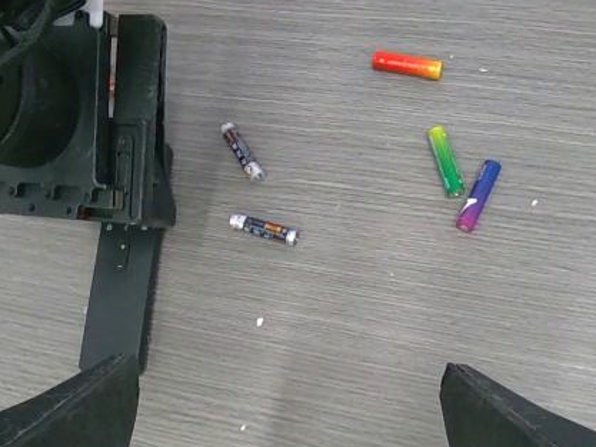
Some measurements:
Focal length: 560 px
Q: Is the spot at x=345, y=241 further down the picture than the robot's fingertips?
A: no
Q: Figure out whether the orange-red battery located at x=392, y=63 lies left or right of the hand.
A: right
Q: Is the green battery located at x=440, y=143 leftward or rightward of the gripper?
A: right
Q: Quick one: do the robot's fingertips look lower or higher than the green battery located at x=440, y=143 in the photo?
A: lower
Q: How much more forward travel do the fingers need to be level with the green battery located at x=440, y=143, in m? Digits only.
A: 0.201
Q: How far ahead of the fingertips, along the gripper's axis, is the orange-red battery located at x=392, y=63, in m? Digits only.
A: 0.252
